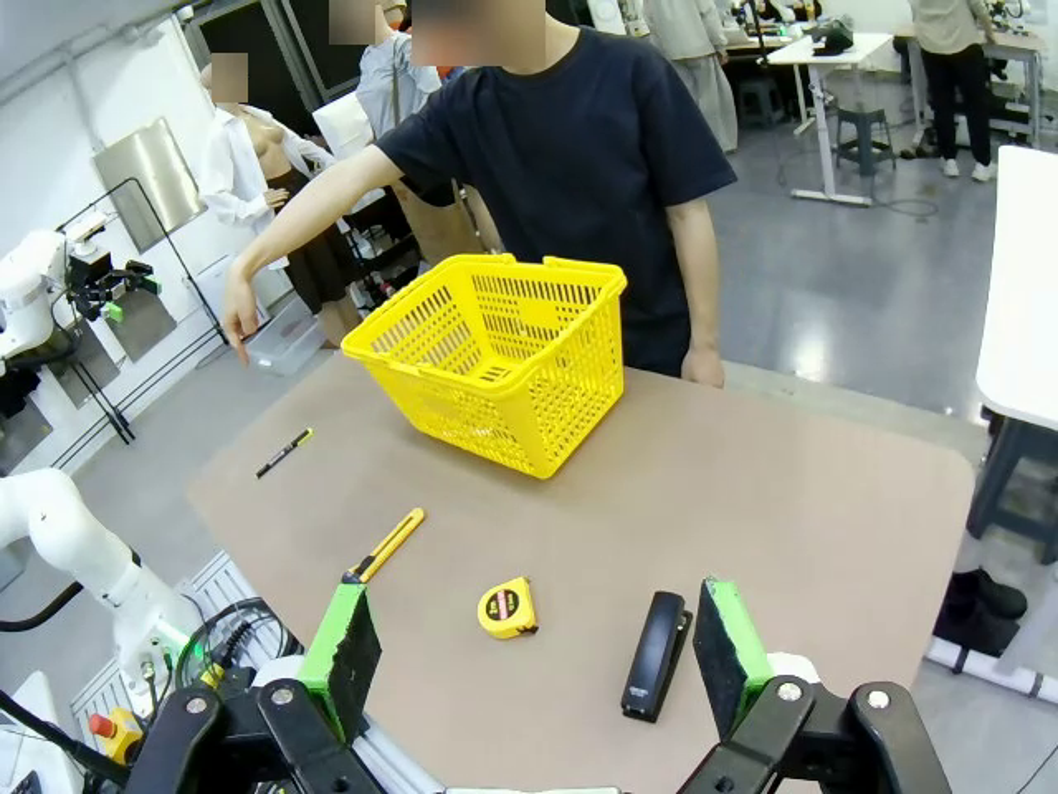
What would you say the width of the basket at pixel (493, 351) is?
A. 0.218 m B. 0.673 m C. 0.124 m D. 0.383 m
D. 0.383 m
